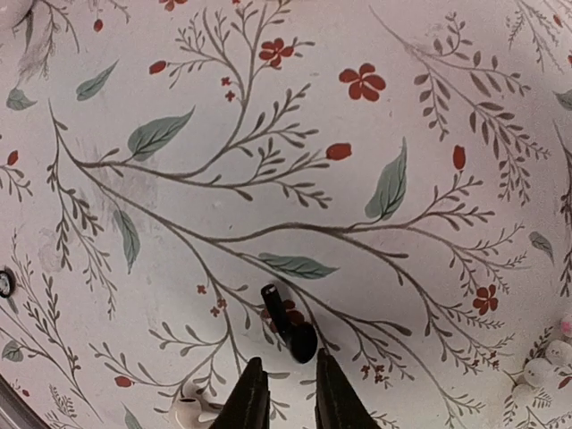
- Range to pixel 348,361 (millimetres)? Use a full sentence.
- Pixel 348,361 appears at a camera distance of 114 millimetres.
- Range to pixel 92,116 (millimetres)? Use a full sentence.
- Pixel 92,116 appears at a camera distance of 113 millimetres.
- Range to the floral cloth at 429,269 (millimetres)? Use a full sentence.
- The floral cloth at 429,269 appears at a camera distance of 110 millimetres.
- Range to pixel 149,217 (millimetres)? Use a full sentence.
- Pixel 149,217 appears at a camera distance of 115 millimetres.
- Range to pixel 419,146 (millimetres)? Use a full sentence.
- Pixel 419,146 appears at a camera distance of 107 millimetres.
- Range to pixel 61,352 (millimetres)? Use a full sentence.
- Pixel 61,352 appears at a camera distance of 123 millimetres.
